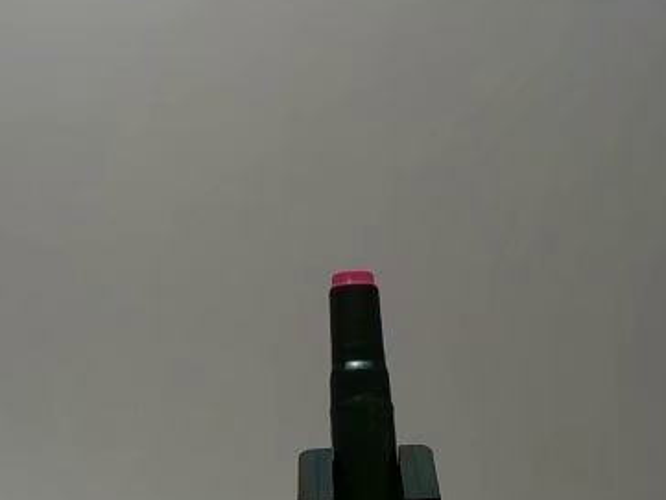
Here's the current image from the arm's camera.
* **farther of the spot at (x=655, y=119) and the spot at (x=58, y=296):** the spot at (x=58, y=296)
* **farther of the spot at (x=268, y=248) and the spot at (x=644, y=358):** the spot at (x=268, y=248)
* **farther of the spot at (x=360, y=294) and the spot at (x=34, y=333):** the spot at (x=34, y=333)
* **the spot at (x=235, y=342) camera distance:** 0.51 metres
